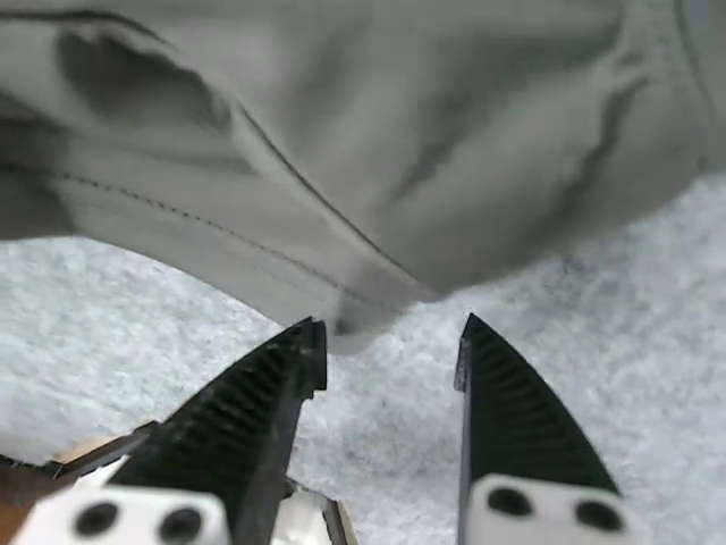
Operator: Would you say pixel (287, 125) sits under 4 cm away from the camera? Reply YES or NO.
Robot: NO
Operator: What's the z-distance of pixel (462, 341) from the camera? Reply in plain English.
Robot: Maybe 12.2 cm.
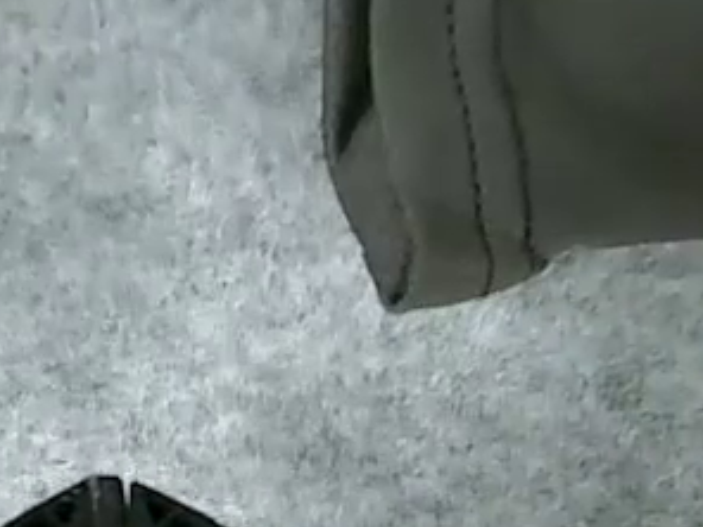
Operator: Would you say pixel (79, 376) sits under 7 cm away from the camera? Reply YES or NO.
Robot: NO
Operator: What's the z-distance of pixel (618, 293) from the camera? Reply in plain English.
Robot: Maybe 17.6 cm.
